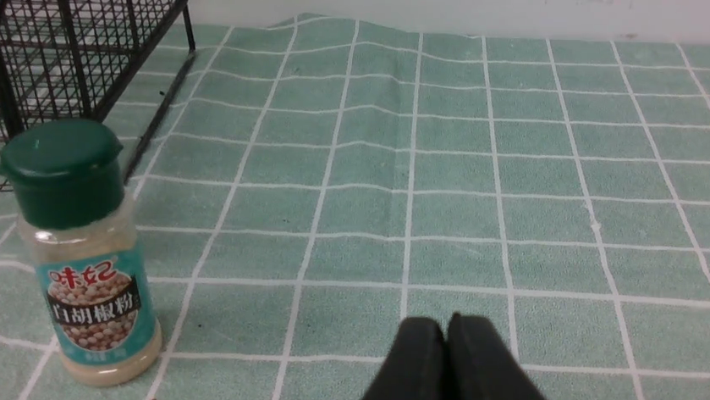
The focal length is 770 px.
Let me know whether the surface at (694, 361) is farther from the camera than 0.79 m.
no
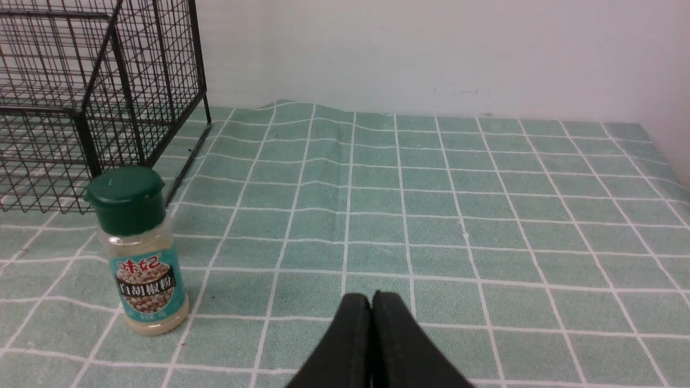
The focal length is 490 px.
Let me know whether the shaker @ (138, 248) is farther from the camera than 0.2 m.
yes
